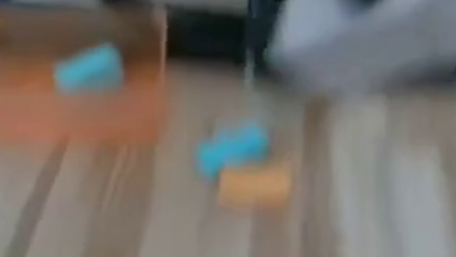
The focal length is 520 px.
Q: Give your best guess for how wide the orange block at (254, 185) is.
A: About 0.036 metres.
